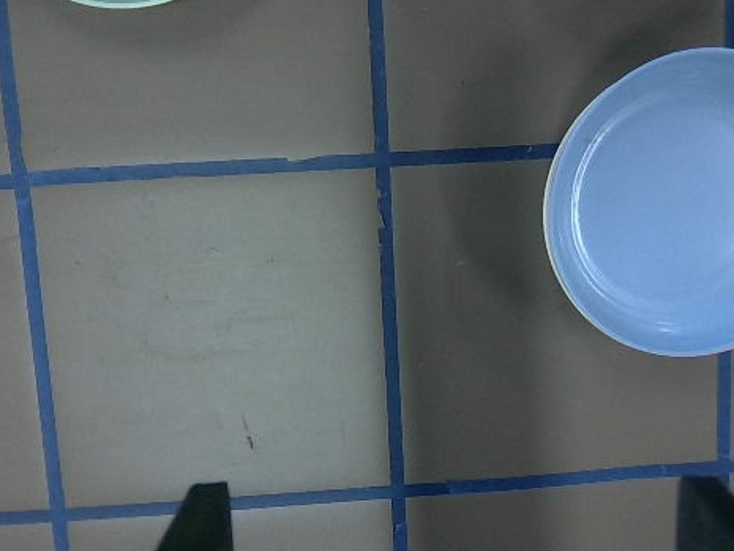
How do I reposition the tool tip sideways and up or down so it's aimed at the blue plate at <695, 202> (millimetres)? -> right 196 millimeters and up 39 millimeters
How far is the blue plate at <695, 202> beyond where the jaws currently end, along the gripper axis (millimetres)? -> 360 millimeters
